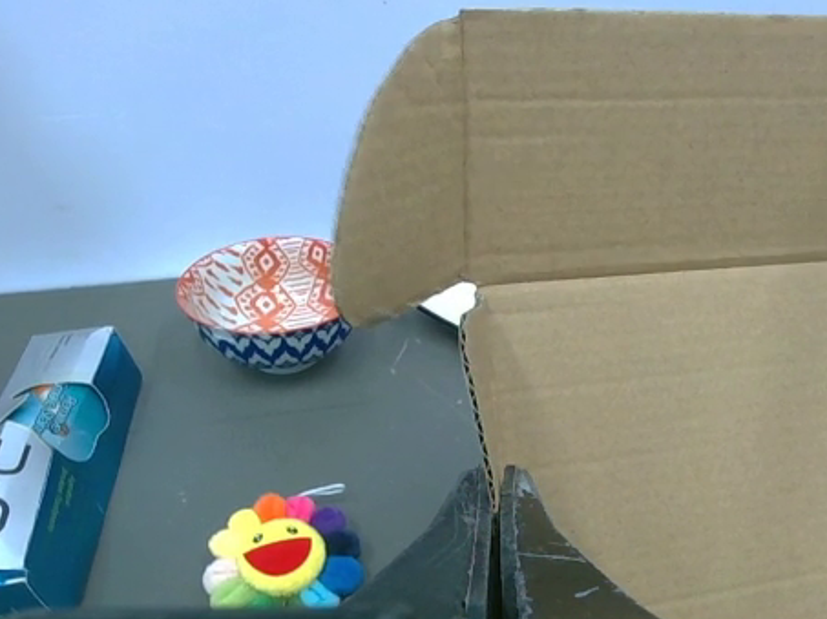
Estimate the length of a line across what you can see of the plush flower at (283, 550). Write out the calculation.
Real span ≈ 6.9 cm
Endpoints: (210, 550), (360, 550)
Span in the image = 360 - 210 = 150 px
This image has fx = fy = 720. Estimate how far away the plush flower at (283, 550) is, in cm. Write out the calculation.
Distance = focal length * real span / span in the image = 720 * 6.9 / 150 = 33.1 cm
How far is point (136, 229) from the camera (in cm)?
54.9
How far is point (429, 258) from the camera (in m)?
0.15
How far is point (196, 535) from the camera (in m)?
0.36
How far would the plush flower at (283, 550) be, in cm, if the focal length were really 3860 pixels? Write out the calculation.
Distance = focal length * real span / span in the image = 3860 * 6.9 / 150 = 177.6 cm
